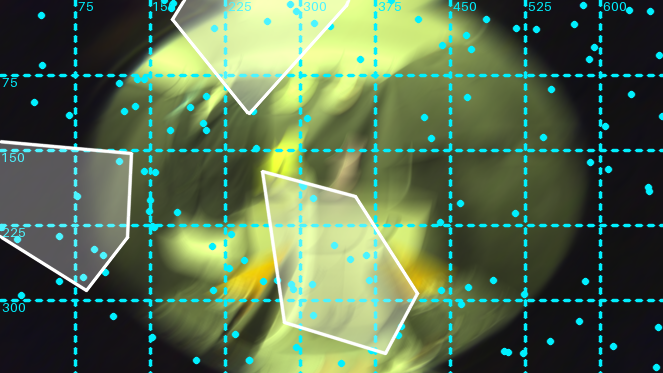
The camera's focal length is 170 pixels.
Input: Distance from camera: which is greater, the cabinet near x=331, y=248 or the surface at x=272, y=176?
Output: surface at x=272, y=176
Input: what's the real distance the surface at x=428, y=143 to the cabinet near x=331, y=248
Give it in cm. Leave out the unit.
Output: 72.6
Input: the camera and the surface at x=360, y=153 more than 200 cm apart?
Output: No.
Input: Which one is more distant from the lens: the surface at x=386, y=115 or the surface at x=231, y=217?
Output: surface at x=386, y=115
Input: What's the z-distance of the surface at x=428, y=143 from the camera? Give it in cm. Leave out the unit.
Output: 72.6
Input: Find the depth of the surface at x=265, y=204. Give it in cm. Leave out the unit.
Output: 42.4
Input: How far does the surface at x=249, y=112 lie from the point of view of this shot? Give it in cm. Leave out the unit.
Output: 45.6
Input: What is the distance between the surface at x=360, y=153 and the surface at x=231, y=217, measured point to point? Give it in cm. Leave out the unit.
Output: 84.4
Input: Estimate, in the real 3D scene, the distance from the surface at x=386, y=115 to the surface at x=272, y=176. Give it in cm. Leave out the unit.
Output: 85.6
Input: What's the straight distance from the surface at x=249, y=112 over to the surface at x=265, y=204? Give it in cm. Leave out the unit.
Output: 36.5
